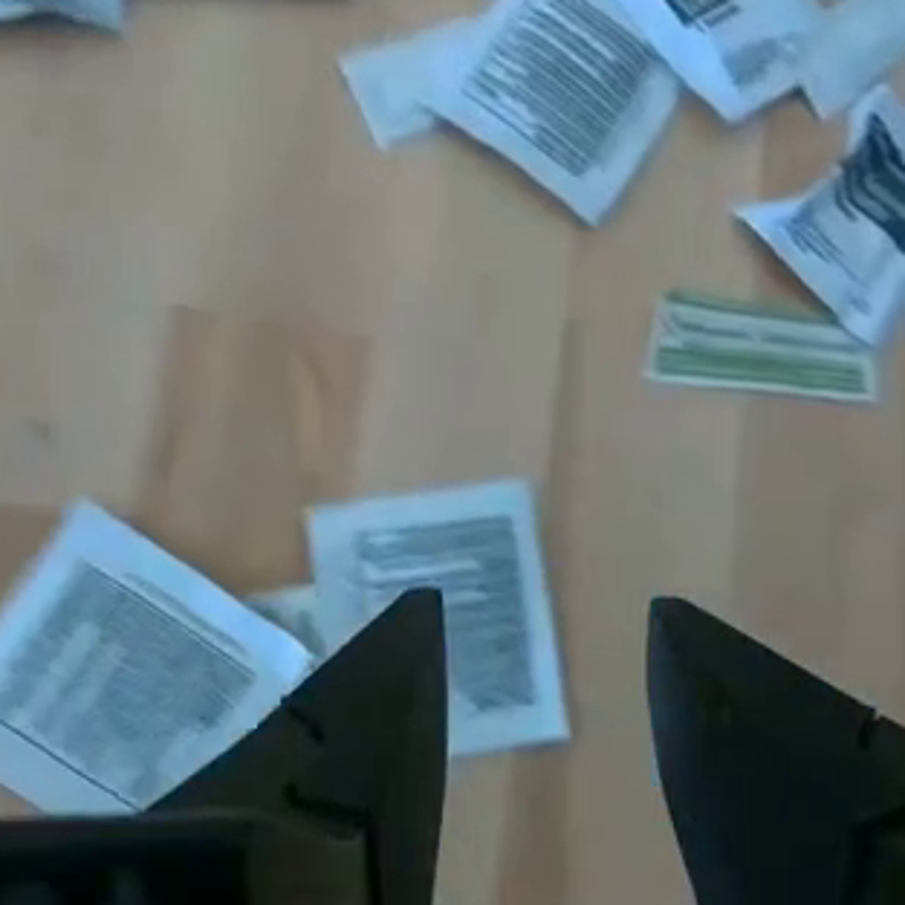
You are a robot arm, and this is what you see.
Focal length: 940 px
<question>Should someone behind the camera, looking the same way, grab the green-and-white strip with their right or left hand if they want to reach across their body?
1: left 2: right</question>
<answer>1</answer>
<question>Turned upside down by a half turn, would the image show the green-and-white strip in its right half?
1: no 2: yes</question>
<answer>1</answer>
